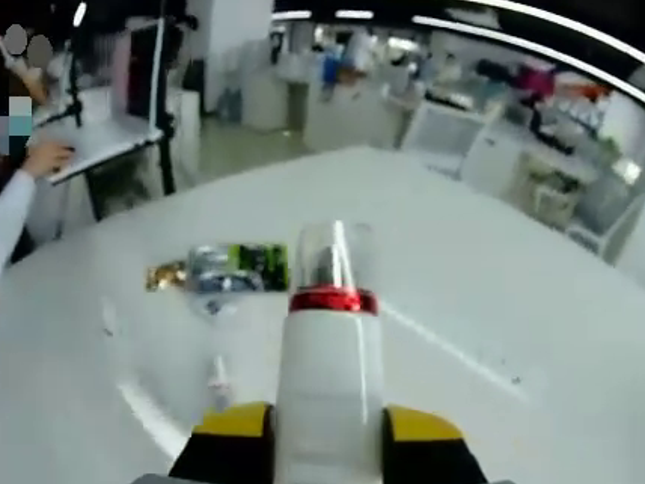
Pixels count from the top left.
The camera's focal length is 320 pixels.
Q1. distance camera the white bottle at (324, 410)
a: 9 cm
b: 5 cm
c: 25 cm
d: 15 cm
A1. a: 9 cm

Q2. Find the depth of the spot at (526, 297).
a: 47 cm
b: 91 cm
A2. a: 47 cm

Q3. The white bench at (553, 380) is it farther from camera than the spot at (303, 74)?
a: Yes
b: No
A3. b: No

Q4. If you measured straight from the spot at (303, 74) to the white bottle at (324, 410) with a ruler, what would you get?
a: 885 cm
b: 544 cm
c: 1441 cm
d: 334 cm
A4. d: 334 cm

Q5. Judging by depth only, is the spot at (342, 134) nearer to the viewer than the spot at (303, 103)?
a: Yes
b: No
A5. a: Yes

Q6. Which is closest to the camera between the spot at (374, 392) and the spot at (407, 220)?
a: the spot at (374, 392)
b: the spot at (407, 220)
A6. a: the spot at (374, 392)

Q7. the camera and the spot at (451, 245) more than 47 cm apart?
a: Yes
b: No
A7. a: Yes

